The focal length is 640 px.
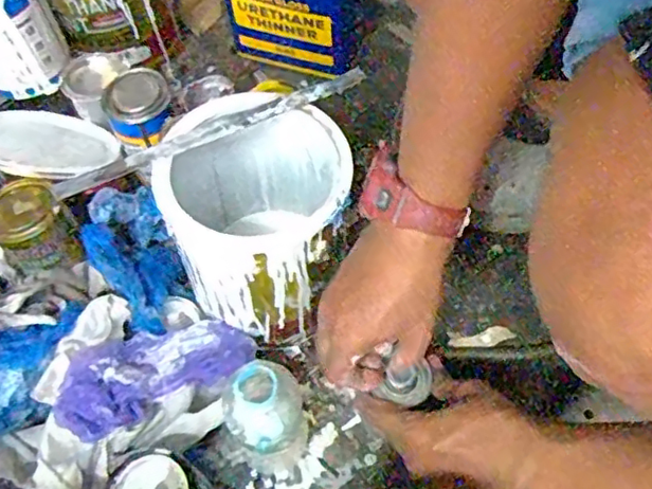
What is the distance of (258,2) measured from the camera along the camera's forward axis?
0.769m

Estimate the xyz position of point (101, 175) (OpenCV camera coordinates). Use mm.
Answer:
(-181, -56, 518)

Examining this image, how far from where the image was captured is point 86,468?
56.5 centimetres

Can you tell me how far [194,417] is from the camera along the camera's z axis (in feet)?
1.859

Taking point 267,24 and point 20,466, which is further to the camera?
point 267,24

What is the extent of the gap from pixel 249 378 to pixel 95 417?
0.195 m

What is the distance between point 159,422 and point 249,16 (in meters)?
0.497

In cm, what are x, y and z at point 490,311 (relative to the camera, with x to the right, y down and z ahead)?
(17.9, 7.3, 68.7)

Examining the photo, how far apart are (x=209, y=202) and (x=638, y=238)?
1.821 ft

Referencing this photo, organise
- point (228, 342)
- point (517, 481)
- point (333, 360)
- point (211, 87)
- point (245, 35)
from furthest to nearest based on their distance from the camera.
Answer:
point (245, 35) > point (211, 87) > point (228, 342) > point (333, 360) > point (517, 481)

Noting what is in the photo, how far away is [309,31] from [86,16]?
10.36 inches

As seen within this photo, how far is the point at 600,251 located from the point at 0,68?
0.711 meters

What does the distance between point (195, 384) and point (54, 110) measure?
39.3 centimetres

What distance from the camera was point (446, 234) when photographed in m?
0.431

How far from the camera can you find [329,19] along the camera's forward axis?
2.491ft

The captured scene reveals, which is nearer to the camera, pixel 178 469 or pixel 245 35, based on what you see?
pixel 178 469

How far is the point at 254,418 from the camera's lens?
0.448 metres

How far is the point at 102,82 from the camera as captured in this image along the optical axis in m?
0.748

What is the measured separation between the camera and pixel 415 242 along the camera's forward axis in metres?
0.435

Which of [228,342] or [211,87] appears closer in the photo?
[228,342]

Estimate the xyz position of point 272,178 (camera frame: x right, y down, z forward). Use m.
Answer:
(-0.058, -0.072, 0.693)

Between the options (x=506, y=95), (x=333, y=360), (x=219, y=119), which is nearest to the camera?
(x=506, y=95)

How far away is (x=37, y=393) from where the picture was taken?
0.602 meters
